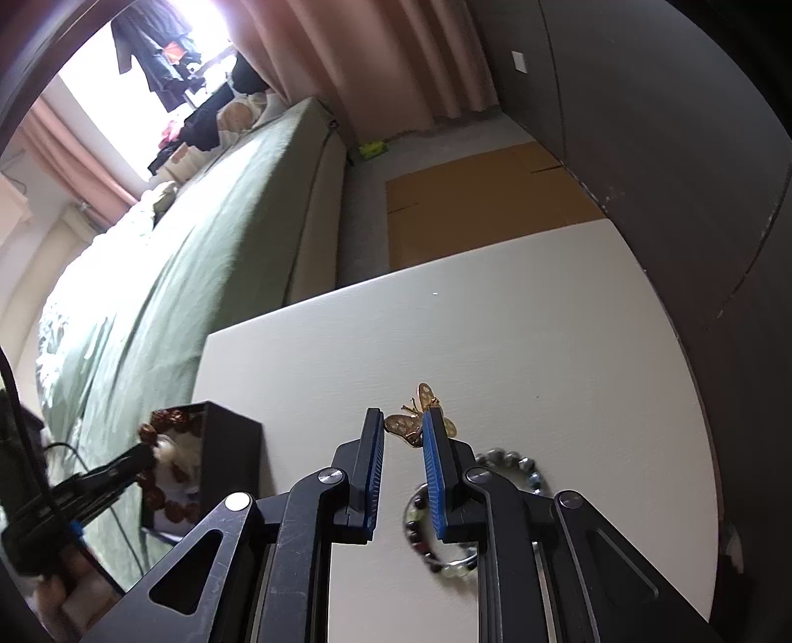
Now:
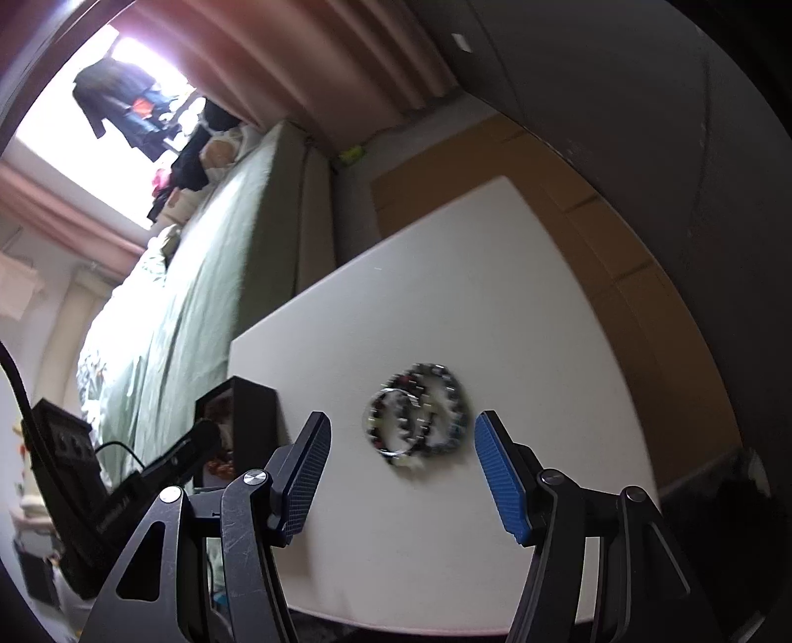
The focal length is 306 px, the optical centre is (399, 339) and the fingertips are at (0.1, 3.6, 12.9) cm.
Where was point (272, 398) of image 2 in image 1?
[256, 432]
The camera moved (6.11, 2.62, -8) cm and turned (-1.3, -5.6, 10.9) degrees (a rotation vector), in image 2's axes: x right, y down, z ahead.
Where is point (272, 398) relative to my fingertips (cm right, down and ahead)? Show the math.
In image 1: (256, 432)
Lens distortion: too large to triangulate
Depth by eye ≈ 31.2 cm
Right of the camera ≈ -14.0 cm
Down from the camera ≈ 6.5 cm
Offset = (right, down, depth) − fingertips = (-14.0, 6.5, 31.2) − (0.1, 3.6, 12.9) = (-14.1, 2.9, 18.3) cm
Would the fingertips close on that exact spot? no
